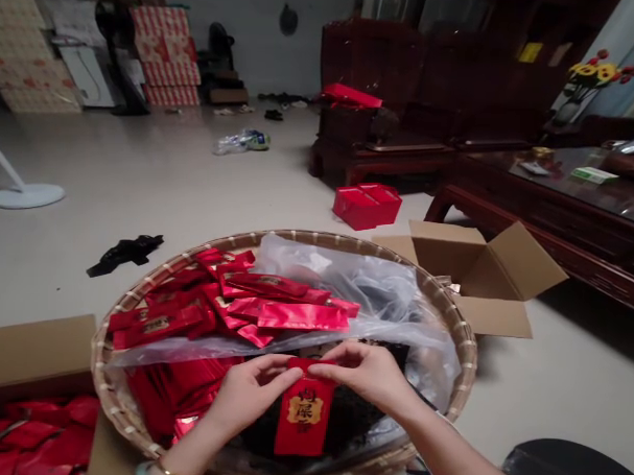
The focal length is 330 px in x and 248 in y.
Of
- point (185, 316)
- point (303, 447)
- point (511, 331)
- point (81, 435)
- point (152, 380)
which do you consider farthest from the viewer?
point (511, 331)

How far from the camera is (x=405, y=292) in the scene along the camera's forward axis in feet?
2.071

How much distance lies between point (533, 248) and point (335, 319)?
81.1cm

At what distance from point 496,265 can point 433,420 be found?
39.50 inches

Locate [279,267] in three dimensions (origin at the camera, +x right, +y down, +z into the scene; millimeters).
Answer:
(-70, 74, 607)

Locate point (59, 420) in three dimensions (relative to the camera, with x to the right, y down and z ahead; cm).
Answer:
(-54.2, 50.6, 61.4)

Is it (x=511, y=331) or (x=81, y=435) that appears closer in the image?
(x=81, y=435)

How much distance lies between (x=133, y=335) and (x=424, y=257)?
1527 millimetres

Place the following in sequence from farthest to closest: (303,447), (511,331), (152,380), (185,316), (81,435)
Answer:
(511,331)
(81,435)
(185,316)
(152,380)
(303,447)

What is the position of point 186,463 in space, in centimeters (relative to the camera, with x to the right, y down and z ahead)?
(-12.2, 27.7, 26.3)

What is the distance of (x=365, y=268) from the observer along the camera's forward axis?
67.4cm

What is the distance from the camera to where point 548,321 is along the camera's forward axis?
1.210 metres

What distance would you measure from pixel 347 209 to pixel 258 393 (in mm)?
1577

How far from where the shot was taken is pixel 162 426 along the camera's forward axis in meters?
0.434

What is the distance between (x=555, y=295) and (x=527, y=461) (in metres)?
0.796

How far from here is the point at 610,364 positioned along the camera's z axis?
3.602ft

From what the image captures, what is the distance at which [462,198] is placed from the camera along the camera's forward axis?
5.249 ft

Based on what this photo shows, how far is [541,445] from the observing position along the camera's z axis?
2.512 ft

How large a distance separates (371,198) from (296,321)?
4.567ft

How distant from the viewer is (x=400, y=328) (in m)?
0.506

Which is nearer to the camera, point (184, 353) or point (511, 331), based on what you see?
point (184, 353)

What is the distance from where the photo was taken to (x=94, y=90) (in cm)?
390.4
